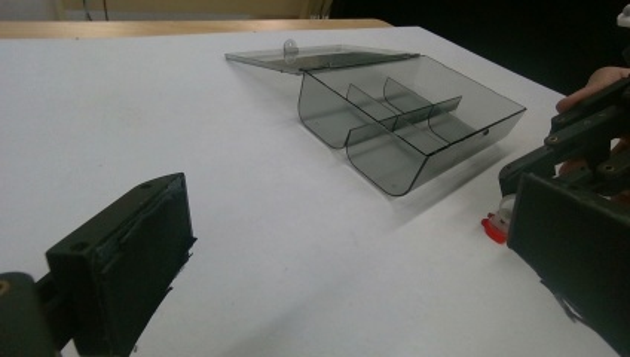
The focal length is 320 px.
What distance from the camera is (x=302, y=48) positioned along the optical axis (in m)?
0.419

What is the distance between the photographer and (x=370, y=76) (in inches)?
12.58

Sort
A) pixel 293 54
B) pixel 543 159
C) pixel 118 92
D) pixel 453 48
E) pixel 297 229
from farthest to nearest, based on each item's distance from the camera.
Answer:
1. pixel 453 48
2. pixel 293 54
3. pixel 118 92
4. pixel 543 159
5. pixel 297 229

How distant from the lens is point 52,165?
0.186 m

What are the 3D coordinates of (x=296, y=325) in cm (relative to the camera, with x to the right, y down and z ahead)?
(-0.9, 6.8, 14.9)

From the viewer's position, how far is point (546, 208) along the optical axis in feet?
0.222

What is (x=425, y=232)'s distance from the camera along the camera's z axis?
214 mm

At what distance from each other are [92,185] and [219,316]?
0.356 ft

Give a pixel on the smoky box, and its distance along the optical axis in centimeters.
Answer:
(404, 127), 29.7 centimeters

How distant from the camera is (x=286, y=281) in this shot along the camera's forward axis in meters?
0.164

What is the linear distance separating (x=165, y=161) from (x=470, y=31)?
114.2 centimetres

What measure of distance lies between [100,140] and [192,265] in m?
0.116

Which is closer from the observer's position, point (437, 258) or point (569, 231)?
point (569, 231)

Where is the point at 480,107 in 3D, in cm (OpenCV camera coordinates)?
(17.2, -7.3, 33.3)

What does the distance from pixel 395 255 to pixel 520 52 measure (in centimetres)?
101.3

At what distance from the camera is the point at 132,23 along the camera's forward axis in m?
0.415

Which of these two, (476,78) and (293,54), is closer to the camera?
(293,54)

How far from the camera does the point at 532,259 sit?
0.233 ft
